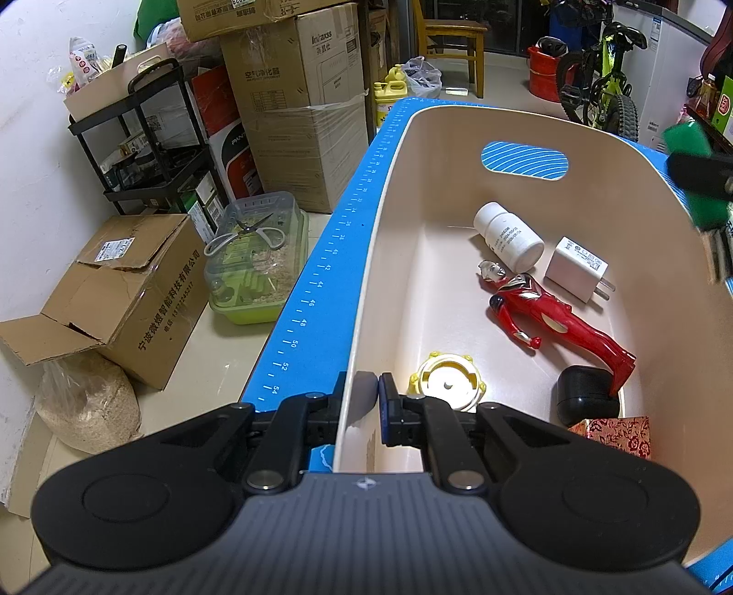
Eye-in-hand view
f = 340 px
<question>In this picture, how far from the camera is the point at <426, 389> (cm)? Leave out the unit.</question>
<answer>19.4</answer>
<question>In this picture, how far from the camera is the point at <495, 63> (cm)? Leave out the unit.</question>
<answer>209.0</answer>
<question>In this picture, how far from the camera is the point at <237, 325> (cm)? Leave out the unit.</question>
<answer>82.7</answer>
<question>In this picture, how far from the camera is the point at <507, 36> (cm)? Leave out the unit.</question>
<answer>210.3</answer>
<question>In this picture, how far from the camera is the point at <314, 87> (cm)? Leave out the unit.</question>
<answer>74.4</answer>
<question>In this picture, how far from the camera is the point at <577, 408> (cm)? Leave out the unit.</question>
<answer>18.4</answer>
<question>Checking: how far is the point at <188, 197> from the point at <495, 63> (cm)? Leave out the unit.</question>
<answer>253.6</answer>
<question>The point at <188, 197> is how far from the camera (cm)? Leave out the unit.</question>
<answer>81.9</answer>
